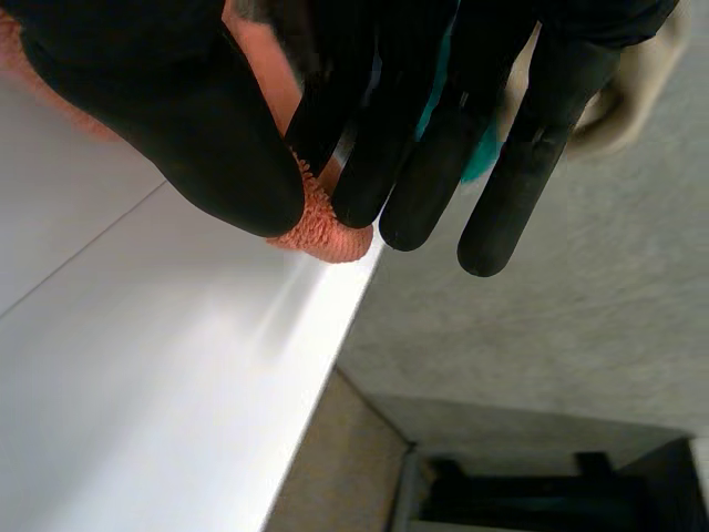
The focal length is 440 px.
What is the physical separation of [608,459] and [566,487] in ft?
0.601

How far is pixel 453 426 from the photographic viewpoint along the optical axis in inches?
50.99

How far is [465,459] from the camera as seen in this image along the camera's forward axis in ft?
4.610

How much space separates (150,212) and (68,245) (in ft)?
0.115

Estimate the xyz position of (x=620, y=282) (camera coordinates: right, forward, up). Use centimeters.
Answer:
(49.2, 78.9, -3.6)

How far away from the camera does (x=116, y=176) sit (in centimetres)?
16.9

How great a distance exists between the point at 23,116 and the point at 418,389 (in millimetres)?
1196

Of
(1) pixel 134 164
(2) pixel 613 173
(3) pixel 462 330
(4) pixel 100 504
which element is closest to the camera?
(4) pixel 100 504

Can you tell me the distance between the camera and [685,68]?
55.7cm

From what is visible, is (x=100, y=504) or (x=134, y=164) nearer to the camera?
(x=100, y=504)

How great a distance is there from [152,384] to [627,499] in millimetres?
1401

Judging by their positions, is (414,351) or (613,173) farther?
(414,351)

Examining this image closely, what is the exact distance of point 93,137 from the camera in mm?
165

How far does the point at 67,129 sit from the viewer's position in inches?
6.22

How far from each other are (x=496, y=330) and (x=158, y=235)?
90.9 centimetres

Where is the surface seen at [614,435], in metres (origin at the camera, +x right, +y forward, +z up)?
(0.655, 1.075, -0.429)

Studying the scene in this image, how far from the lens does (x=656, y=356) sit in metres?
0.871

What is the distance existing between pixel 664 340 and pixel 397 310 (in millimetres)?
540

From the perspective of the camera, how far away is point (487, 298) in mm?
922

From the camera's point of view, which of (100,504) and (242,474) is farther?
(242,474)

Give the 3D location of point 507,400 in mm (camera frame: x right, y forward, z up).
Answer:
(407, 1125, -358)

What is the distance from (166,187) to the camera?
0.608 feet

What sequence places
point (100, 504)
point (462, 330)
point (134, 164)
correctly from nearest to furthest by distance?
1. point (100, 504)
2. point (134, 164)
3. point (462, 330)
